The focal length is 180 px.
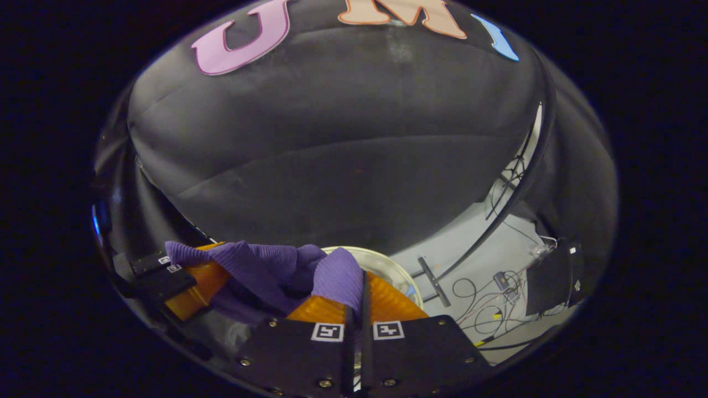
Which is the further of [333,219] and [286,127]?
[333,219]

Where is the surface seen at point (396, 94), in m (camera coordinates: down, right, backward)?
(-0.265, 0.089, -0.306)

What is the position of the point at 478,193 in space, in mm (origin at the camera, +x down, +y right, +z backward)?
(-45, 513, -611)

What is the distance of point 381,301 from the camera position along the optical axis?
98 millimetres

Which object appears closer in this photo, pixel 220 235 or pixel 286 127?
pixel 286 127

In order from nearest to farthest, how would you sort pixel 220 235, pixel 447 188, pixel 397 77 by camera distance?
1. pixel 397 77
2. pixel 220 235
3. pixel 447 188

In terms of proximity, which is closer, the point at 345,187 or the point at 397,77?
the point at 397,77

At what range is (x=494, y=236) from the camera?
2.510ft

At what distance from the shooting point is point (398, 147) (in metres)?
0.40

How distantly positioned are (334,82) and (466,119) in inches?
13.70

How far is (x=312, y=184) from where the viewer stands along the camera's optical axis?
438 millimetres

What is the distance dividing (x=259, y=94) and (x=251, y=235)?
18.51 inches

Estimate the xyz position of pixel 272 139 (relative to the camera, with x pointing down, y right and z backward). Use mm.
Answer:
(-159, -181, -337)

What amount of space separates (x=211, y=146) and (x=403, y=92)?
17.33 inches

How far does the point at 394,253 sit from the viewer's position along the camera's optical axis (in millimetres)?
811

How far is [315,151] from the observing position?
1.231 ft

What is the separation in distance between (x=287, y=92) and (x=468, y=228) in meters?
1.05

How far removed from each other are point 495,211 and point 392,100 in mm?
1035

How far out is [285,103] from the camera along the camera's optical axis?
286 millimetres

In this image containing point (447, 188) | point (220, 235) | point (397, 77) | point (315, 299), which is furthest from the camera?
point (447, 188)

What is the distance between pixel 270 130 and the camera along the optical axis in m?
0.32

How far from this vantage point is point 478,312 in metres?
0.52

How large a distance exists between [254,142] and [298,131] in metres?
0.11
